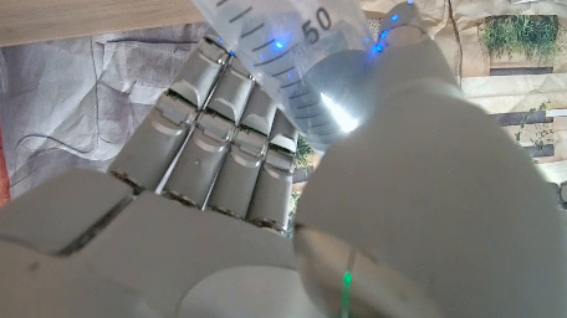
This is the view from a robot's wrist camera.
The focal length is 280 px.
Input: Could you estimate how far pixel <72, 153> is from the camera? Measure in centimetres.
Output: 49
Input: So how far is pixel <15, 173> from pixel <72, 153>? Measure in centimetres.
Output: 11
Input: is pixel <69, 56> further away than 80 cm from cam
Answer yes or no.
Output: No
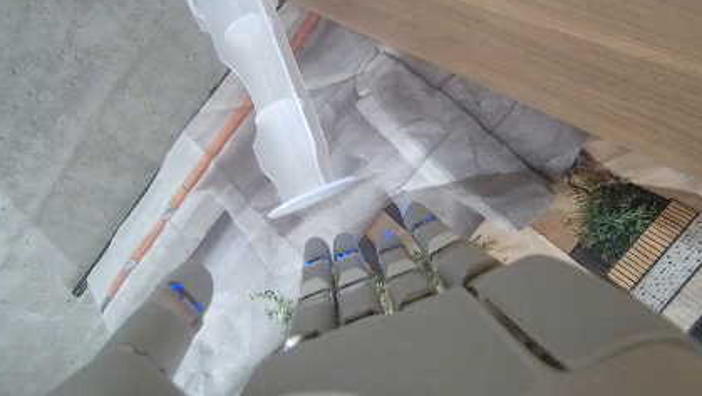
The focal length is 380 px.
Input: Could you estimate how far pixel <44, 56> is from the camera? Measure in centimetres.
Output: 73
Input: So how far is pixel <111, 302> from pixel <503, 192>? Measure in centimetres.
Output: 90
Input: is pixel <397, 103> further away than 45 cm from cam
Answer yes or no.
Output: Yes
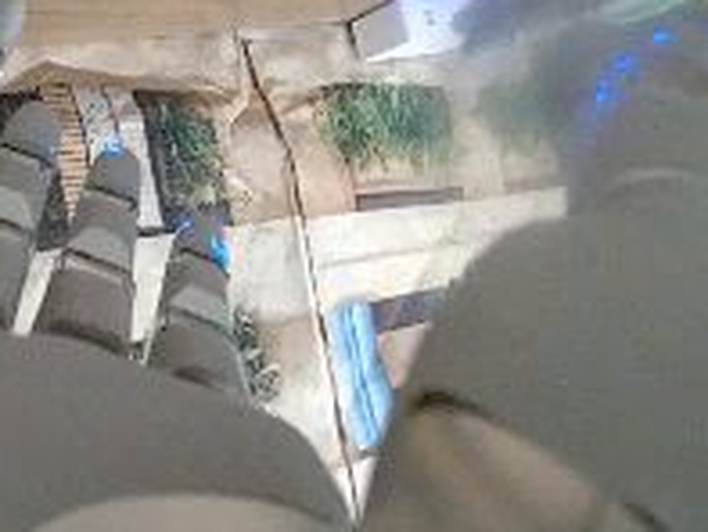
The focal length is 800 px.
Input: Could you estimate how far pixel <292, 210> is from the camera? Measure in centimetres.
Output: 75
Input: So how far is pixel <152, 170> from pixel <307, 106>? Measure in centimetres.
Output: 20
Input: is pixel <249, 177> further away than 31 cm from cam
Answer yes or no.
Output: Yes
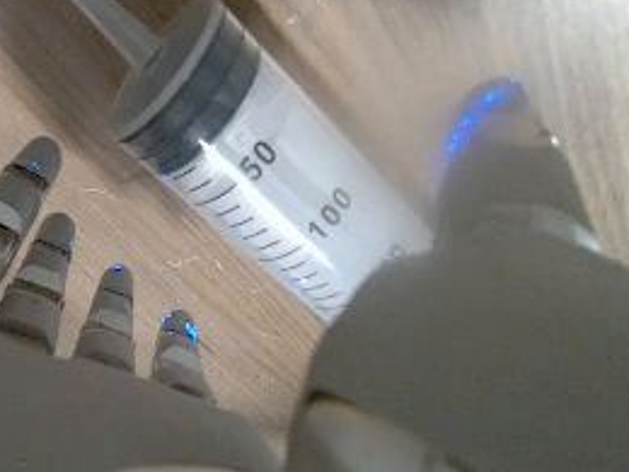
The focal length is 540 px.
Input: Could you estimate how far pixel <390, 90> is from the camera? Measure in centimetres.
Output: 19
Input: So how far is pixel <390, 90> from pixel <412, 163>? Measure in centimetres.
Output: 3
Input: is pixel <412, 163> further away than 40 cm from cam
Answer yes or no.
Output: No
